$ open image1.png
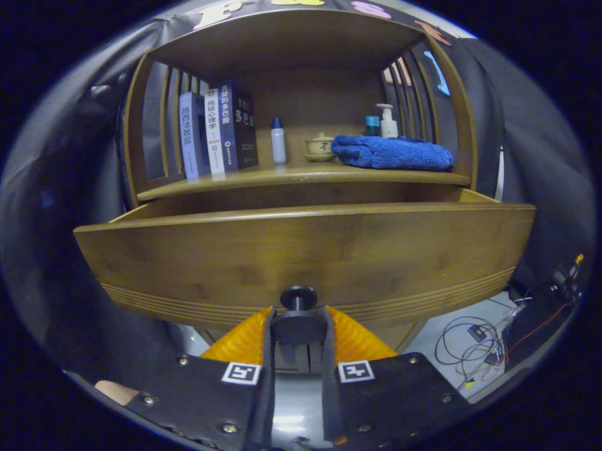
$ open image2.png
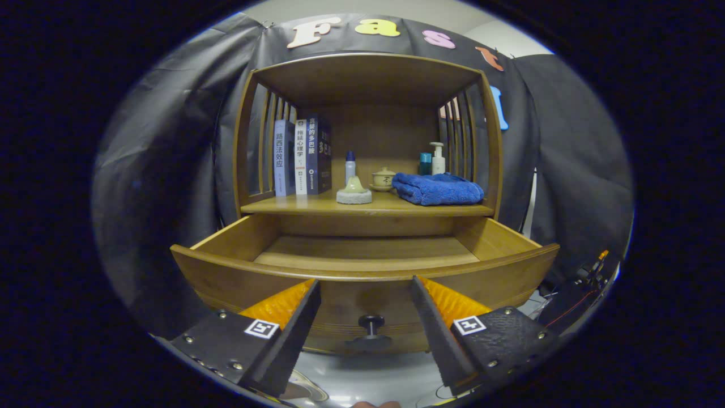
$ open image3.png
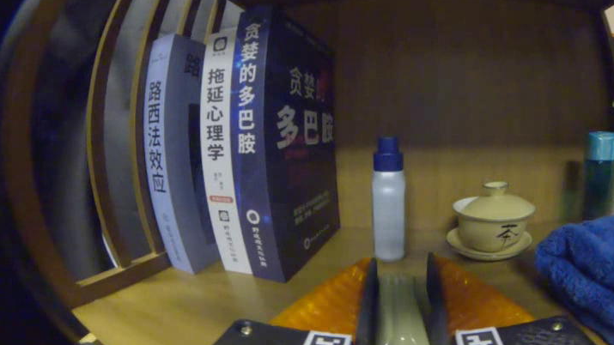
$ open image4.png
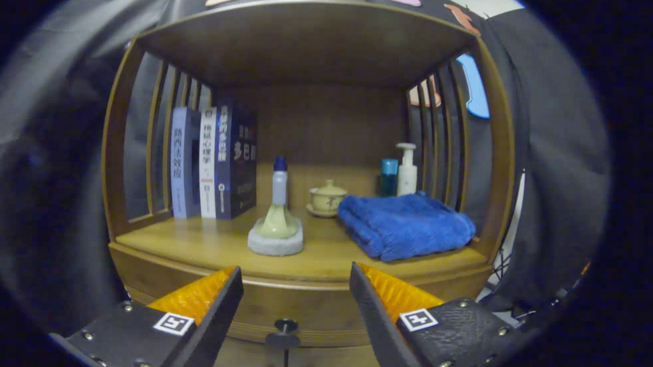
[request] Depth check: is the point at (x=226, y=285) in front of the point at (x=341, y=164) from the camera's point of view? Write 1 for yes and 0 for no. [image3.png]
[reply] 1
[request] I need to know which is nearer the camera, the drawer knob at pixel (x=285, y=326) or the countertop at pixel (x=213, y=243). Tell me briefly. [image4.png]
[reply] It's the drawer knob.
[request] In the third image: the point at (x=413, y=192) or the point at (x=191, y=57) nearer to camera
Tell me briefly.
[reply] The point at (x=191, y=57) is nearer the lens.
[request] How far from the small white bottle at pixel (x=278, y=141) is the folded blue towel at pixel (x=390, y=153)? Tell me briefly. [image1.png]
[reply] Estimated: 0.29 meters.
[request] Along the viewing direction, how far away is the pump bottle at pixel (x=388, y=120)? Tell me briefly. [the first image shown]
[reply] About 0.42 meters from the camera.
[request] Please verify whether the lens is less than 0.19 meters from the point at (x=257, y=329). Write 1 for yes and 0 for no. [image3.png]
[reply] 1
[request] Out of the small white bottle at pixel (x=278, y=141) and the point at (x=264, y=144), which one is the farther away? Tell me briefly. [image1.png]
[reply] It would be the point at (x=264, y=144).
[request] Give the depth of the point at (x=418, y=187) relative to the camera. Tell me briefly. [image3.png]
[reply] That's 0.33 meters.
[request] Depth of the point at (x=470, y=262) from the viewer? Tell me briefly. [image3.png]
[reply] The depth is 0.22 meters.
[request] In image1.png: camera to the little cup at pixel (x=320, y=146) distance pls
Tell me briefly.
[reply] 0.44 meters from the camera.
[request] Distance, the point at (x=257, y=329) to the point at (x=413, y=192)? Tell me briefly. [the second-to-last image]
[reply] Straight line: 0.30 meters.
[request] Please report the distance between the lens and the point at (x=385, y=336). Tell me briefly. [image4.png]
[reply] That's 0.07 meters.
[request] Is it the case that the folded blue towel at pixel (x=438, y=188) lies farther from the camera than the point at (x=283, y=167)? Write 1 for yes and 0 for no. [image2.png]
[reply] 0
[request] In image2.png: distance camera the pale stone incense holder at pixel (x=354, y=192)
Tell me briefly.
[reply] 0.37 meters, roughly.
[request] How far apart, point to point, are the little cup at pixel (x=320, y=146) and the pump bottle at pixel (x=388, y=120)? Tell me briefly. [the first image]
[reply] My estimate is 0.20 meters.
